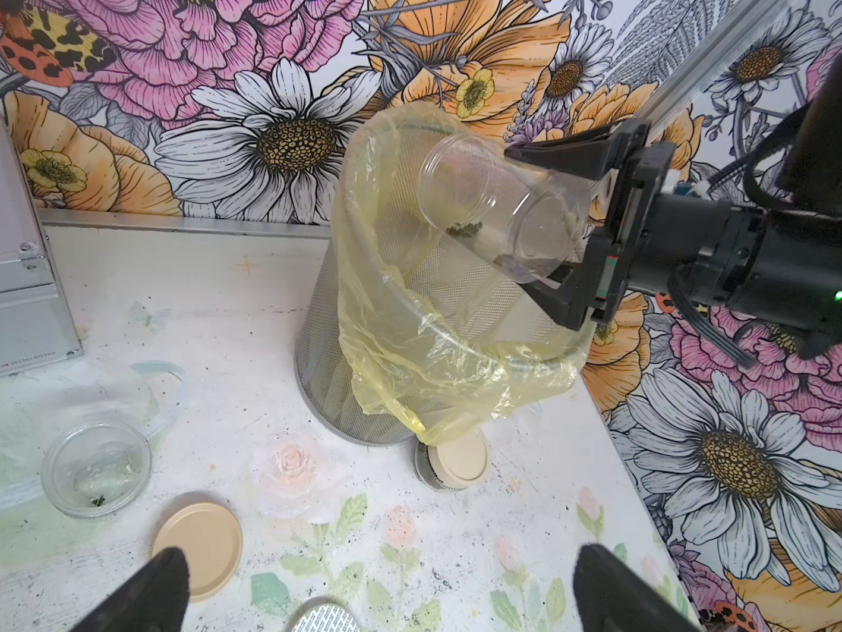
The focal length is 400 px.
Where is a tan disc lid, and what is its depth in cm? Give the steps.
Position in the image: (204, 528)
Opposite edges: (174, 514), (230, 577)
Apparent size = √((230 - 174)² + (577 - 514)²) = 84 px
Real size ≈ 7.8 cm
Depth = focal length · real size / apparent size = 400 · 7.8 / 84 = 37.1 cm
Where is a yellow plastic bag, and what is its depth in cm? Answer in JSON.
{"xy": [453, 348], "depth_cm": 26.1}
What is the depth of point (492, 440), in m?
0.604
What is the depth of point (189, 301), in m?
0.508
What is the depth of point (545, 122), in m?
0.645
